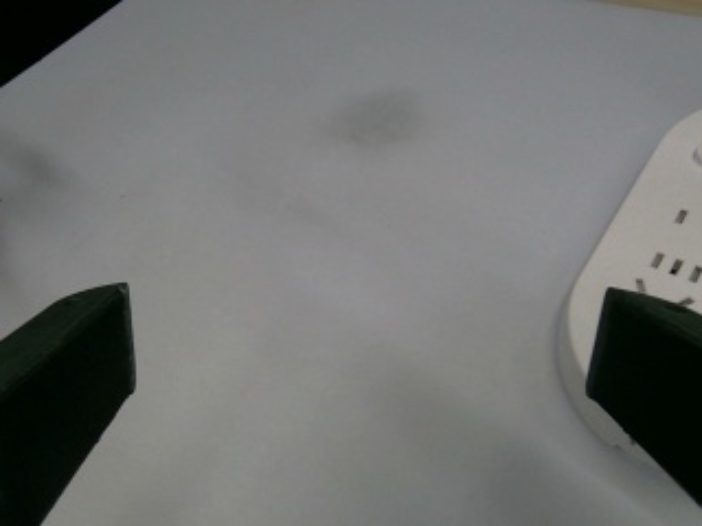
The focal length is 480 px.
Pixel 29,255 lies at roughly 12.6 in from the camera.
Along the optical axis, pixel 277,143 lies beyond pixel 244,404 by 3.8 in.
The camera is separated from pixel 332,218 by 10.8 in.
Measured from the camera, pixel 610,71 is 11.2 in away.
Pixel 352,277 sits 9.8 in from the camera.
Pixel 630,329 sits 3.3 in from the camera.
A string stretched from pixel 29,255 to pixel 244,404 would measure 8.4 in.
